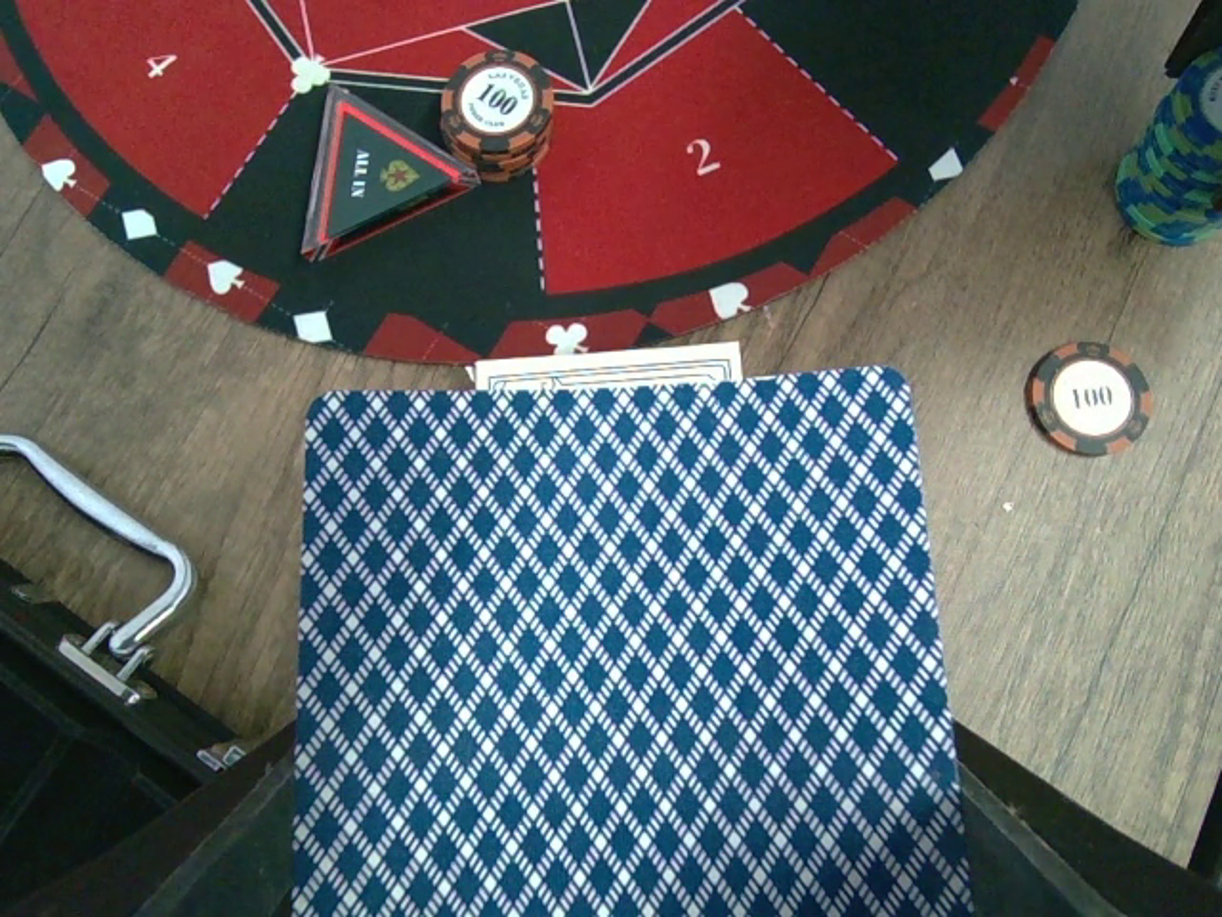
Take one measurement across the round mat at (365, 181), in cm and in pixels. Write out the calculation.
True size ≈ 34.5 cm
Opposite edges: (46, 181), (948, 181)
Size in pixels = 948 − 46 = 902 px
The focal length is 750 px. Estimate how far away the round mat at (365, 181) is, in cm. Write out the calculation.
Depth = focal length × true size ÷ size in pixels = 750 × 34.5 ÷ 902 = 28.7 cm
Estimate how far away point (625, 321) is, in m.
0.27
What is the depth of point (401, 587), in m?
0.07
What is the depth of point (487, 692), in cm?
7.0
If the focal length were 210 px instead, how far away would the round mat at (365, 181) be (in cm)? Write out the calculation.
Depth = focal length × true size ÷ size in pixels = 210 × 34.5 ÷ 902 = 8.0 cm
